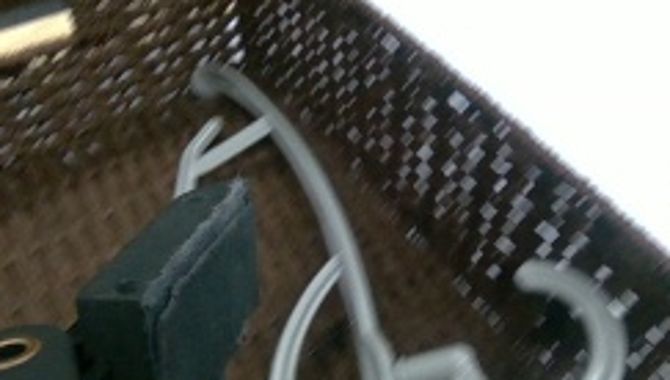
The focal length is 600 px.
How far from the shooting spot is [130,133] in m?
0.365

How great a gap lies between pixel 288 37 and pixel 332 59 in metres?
0.041

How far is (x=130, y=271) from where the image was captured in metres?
0.073

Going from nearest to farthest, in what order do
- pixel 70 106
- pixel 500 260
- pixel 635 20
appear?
pixel 500 260 < pixel 70 106 < pixel 635 20

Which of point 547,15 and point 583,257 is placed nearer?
point 583,257

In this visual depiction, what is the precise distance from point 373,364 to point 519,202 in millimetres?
98

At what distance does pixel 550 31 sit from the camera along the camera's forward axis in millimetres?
448

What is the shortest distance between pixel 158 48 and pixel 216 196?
28.2cm

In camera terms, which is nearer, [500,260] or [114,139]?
[500,260]

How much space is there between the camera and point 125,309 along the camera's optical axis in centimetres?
6.8

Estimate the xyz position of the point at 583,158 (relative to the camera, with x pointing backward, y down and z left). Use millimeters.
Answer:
(-369, -20, -160)

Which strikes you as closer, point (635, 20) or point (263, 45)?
point (263, 45)

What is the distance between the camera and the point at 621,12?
1.525 ft

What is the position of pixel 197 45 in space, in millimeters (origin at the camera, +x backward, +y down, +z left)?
(-365, -86, 80)

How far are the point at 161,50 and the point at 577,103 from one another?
10.67 inches

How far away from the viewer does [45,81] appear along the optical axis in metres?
0.326

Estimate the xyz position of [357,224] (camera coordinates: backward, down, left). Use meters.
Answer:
(-0.318, 0.018, -0.013)

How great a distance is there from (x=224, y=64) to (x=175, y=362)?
0.327 metres

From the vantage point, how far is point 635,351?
206 mm

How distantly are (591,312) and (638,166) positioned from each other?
7.39 inches

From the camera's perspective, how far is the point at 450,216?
275 mm

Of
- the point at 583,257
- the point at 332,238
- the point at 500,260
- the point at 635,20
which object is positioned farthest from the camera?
the point at 635,20

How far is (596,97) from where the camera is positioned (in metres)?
0.403
